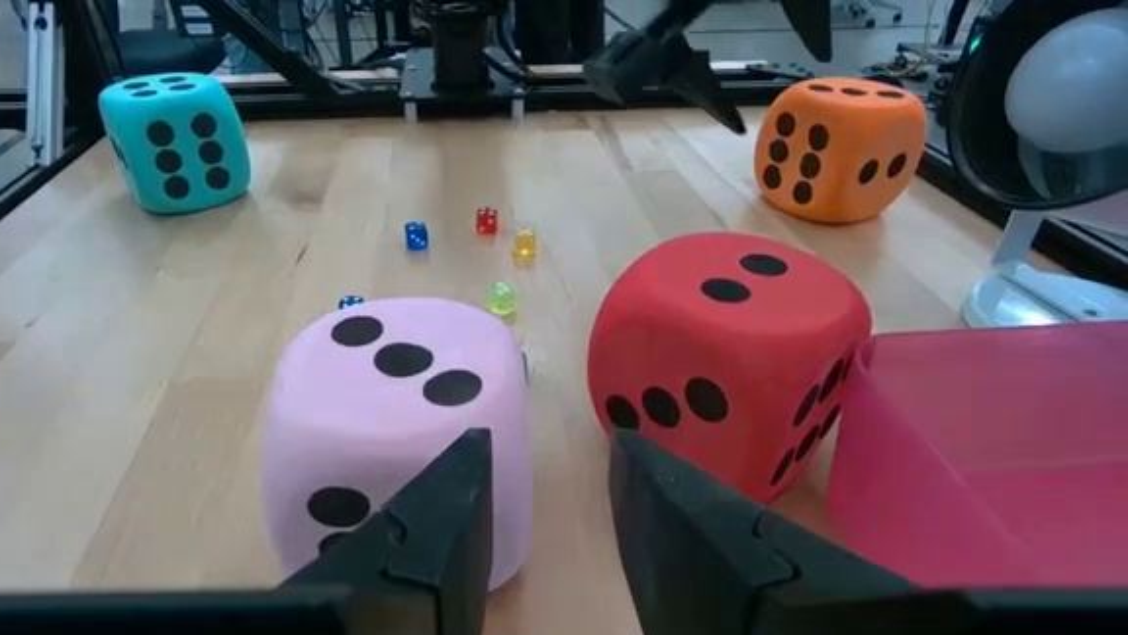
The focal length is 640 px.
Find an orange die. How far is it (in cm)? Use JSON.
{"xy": [839, 149], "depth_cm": 41.7}
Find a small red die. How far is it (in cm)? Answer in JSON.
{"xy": [486, 214], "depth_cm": 43.3}
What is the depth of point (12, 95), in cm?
63.7
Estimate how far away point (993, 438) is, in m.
0.245
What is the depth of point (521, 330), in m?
0.347
